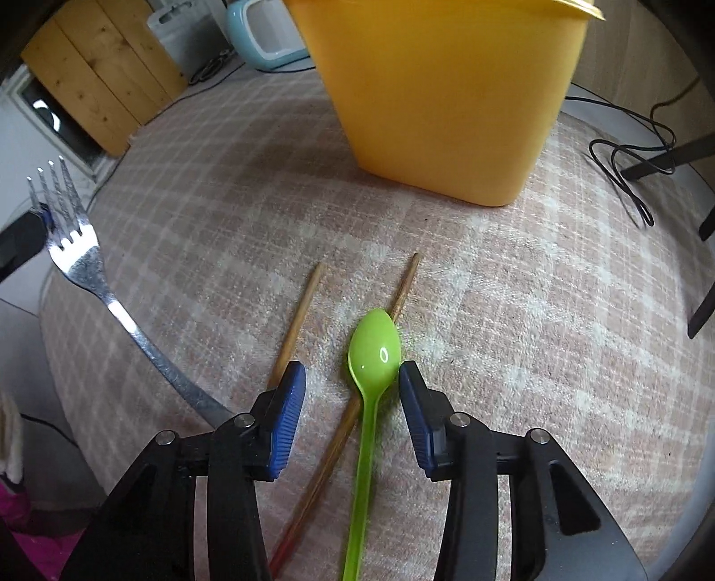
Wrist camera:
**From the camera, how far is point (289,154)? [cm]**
About 19.8 cm.

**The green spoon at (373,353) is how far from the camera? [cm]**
It's roughly 12.2 cm from the lens.

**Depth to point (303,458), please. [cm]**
It's 12.2 cm away.

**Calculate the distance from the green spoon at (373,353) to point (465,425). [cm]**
It comes to 5.8 cm.

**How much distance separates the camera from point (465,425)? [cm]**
Somewhere near 7.2 cm.

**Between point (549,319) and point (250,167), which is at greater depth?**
Point (250,167) is more distant.

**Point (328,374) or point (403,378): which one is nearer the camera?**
Point (403,378) is closer.

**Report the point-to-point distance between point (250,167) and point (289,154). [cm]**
It comes to 3.6 cm.

